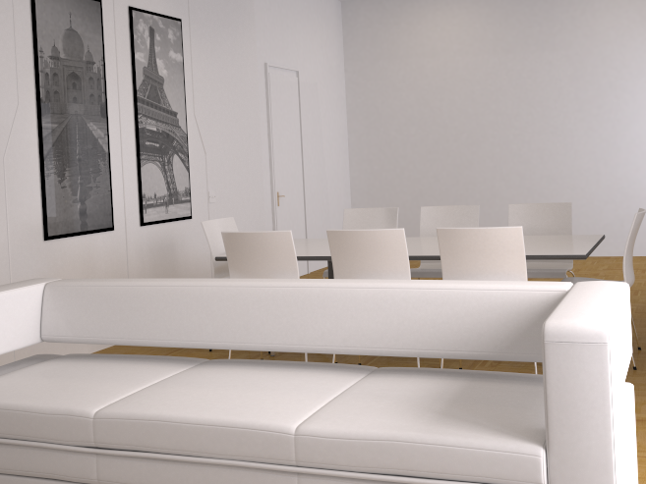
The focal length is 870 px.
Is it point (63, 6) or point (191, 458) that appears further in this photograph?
point (63, 6)

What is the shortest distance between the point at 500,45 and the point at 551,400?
9122 millimetres

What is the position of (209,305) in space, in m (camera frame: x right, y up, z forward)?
(-0.45, -0.25, 3.52)

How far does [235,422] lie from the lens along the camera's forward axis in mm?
2793

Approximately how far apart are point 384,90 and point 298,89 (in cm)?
169

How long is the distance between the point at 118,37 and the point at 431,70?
5447 mm

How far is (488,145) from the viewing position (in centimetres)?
1109

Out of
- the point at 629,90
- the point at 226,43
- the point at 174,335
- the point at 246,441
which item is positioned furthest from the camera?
the point at 629,90

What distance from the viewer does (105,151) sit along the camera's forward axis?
6.62m

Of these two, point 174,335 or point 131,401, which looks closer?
point 131,401

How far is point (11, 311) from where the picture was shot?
12.1ft

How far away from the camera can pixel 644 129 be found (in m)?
10.3

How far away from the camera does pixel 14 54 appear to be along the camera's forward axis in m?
5.73

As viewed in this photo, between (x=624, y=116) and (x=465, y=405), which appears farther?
(x=624, y=116)

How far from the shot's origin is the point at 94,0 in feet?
21.3

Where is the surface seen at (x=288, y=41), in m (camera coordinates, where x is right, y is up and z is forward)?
(-0.40, 2.35, 10.09)

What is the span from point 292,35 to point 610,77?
388cm

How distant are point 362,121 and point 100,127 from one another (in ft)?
18.6

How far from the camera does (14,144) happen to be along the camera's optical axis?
5743 mm

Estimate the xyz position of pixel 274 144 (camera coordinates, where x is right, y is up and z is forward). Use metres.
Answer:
(-0.54, 1.09, 9.67)

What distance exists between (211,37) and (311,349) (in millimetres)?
5416

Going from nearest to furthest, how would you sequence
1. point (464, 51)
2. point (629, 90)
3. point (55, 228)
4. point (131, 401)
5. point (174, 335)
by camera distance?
1. point (131, 401)
2. point (174, 335)
3. point (55, 228)
4. point (629, 90)
5. point (464, 51)

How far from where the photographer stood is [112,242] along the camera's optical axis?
673 cm
